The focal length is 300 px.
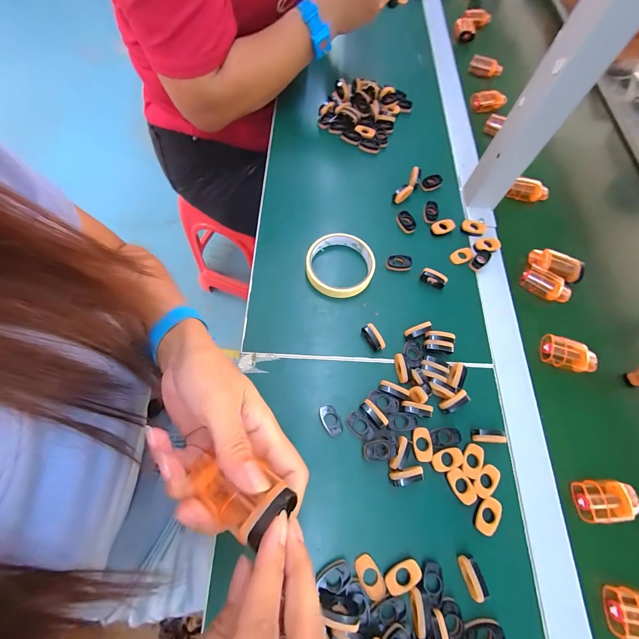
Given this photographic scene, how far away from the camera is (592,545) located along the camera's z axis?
350mm

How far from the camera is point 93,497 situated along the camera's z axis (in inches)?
7.49

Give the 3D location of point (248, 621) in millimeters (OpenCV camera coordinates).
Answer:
(-29, 121, 121)

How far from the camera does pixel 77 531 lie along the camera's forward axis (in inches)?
7.06

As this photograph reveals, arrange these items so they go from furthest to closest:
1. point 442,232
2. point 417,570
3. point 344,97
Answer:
1. point 344,97
2. point 442,232
3. point 417,570

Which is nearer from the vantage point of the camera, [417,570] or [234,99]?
[417,570]

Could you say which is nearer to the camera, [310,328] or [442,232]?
[310,328]

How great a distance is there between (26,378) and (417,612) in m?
0.34

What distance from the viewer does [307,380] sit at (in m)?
0.34

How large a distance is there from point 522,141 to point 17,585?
581 mm

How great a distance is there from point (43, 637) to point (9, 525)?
5.9 centimetres

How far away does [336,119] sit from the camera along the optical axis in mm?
500

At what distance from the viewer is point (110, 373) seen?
20.5 cm

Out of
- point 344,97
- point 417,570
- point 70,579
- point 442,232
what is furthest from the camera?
point 344,97

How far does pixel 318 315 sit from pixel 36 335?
257mm

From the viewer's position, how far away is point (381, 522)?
0.29 m

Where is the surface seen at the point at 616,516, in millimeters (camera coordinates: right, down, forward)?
(296, 196, 302)

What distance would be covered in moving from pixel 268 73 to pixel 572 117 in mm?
660

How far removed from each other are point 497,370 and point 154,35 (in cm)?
58.4

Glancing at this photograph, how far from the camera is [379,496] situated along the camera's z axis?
11.94 inches

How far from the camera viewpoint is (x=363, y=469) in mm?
311

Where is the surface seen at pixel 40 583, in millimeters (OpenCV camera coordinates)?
(-145, 137, 158)

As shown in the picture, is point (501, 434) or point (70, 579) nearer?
point (70, 579)
